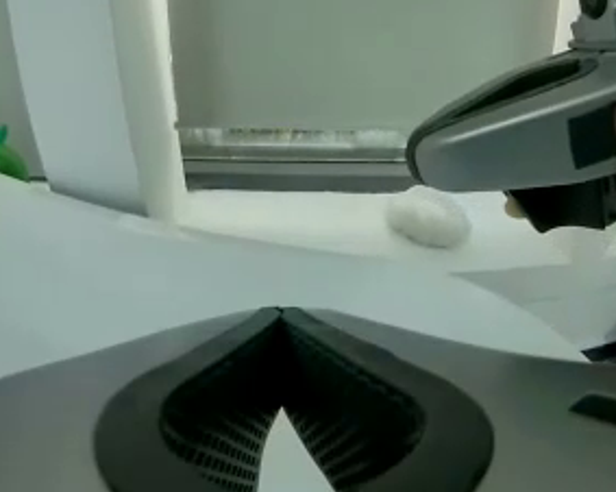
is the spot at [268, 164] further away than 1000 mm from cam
No.

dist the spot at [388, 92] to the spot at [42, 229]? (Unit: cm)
Just about 62.6 cm.

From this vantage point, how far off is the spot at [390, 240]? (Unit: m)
0.658 m.

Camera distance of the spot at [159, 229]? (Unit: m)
Close to 0.446 m.

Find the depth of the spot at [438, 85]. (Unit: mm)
I'd say 531 mm.

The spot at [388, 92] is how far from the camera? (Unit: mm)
That's 539 mm.

